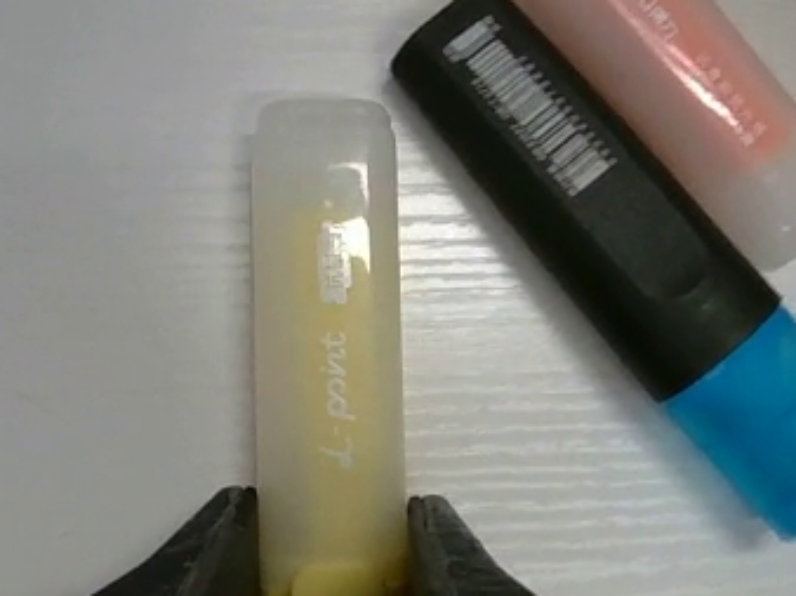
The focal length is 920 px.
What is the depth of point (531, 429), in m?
0.158
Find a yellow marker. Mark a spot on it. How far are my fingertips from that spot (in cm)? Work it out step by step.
Where the fingertips would meet: pixel (332, 512), depth ≈ 14.9 cm
Yellow marker: pixel (328, 385), depth ≈ 14.2 cm
Forward = object depth − fingertip depth = 14.2 − 14.9 = -0.7 cm
Right of the fingertips ≈ 0.0 cm
Down from the fingertips ≈ -2.0 cm
Straight-line distance = √(forward² + right² + down²) = √((-0.7)² + 0.0² + (-2.0)²) = 2.1 cm
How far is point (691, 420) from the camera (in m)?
0.152
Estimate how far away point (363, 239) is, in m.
0.145
